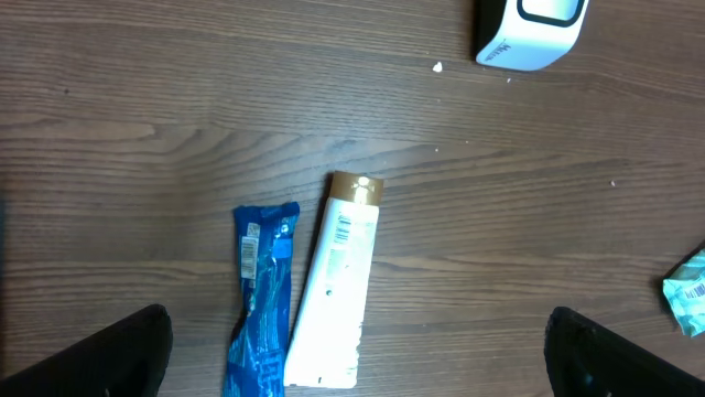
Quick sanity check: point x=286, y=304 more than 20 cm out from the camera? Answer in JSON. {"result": true}
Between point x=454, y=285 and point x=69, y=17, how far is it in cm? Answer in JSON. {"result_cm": 44.5}
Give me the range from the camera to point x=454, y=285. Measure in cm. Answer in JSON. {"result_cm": 39.4}
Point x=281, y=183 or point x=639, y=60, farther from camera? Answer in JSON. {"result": "point x=639, y=60"}
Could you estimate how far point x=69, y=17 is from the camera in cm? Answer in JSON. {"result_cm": 30.6}
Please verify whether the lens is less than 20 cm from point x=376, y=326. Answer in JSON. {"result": false}
